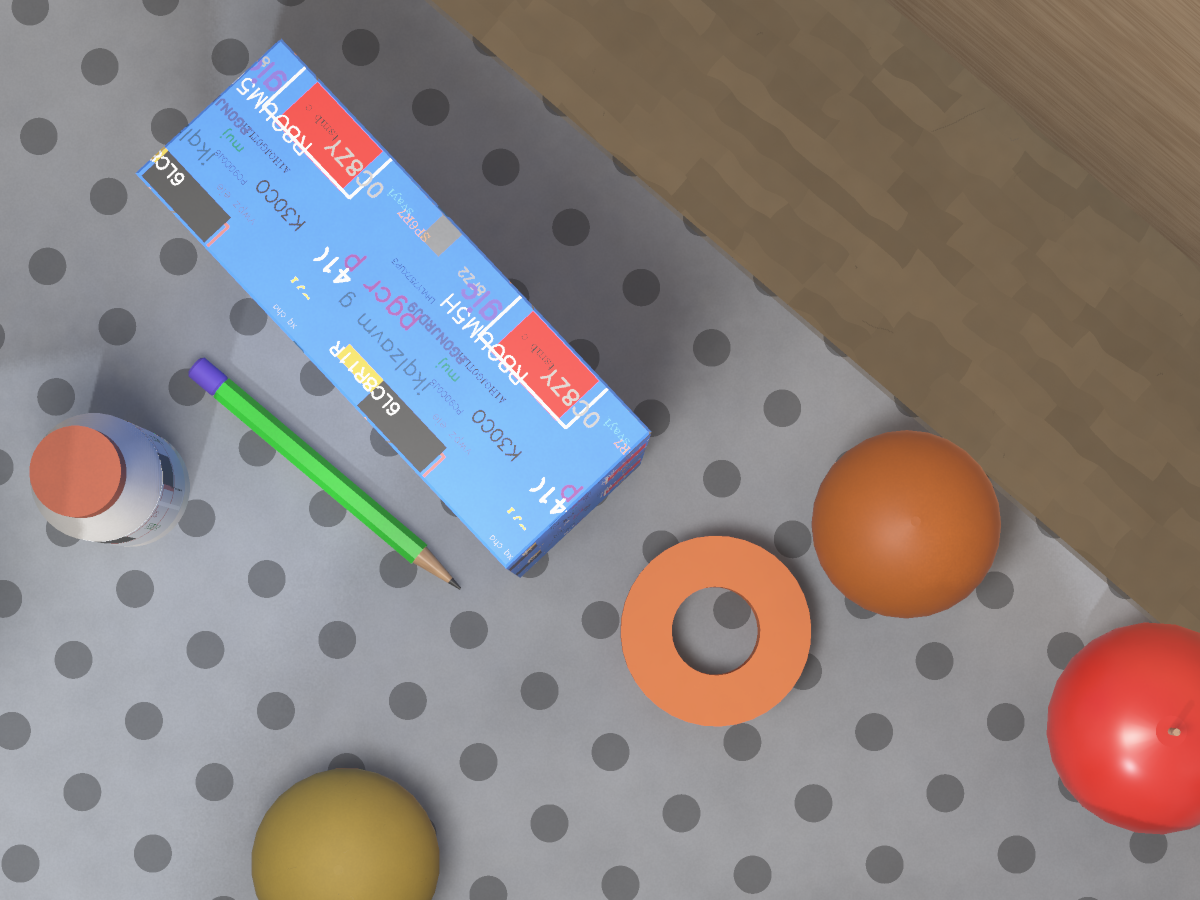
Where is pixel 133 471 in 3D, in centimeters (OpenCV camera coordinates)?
(-15.6, 0.7, 105.5)

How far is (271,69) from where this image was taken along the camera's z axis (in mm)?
962

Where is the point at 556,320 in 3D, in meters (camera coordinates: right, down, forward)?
(-0.016, -0.048, 1.163)

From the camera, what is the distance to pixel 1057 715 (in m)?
1.11

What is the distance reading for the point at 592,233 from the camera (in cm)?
116.5

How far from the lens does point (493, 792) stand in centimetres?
115.4

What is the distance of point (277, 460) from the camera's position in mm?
1160

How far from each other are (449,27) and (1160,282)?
2.509 feet

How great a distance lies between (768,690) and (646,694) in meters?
0.04

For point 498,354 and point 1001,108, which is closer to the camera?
point 498,354

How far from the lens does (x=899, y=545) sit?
3.588 ft

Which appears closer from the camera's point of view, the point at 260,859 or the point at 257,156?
the point at 257,156

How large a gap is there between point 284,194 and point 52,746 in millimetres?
288

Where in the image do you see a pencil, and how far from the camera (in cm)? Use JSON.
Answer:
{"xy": [317, 468], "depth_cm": 115.2}

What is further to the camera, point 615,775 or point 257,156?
point 615,775

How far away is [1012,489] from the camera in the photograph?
182.3 cm

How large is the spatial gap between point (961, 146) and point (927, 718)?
737mm

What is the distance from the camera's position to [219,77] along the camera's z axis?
1168mm

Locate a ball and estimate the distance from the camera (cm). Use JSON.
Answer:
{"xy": [906, 524], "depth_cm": 109.3}
